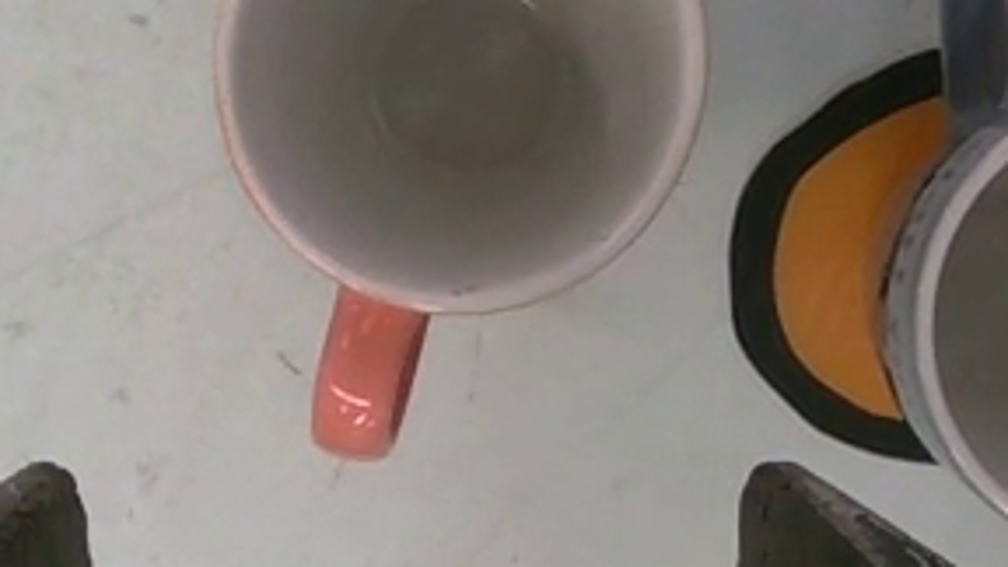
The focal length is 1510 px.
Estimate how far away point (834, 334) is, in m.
0.302
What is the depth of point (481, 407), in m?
0.310
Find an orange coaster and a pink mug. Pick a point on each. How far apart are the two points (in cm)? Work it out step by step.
Orange coaster: at (827, 197), depth ≈ 29.9 cm
Pink mug: at (467, 26), depth ≈ 29.2 cm
Gap in the image plane ≈ 7.9 cm
Depth gap = 29.9 − 29.2 = 0.7 cm
Distance = √(gap in the image plane² + depth gap²) = √(7.9² + 0.7²) = 7.9 cm
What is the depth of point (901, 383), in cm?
22.7
